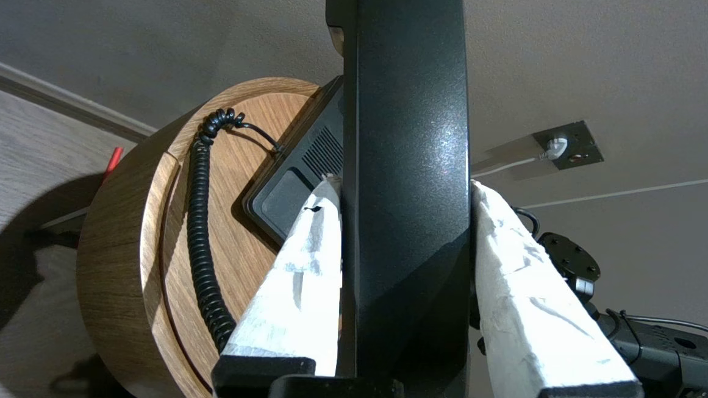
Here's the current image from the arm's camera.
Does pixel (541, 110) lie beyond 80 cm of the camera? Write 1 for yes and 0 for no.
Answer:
0
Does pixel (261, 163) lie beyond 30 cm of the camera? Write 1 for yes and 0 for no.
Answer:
1
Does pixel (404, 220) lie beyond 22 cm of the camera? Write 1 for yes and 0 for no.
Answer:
0
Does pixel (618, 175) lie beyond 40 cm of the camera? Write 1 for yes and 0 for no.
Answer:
1
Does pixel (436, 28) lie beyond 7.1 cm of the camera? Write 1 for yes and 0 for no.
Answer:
1
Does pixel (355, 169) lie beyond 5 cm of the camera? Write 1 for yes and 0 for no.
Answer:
1
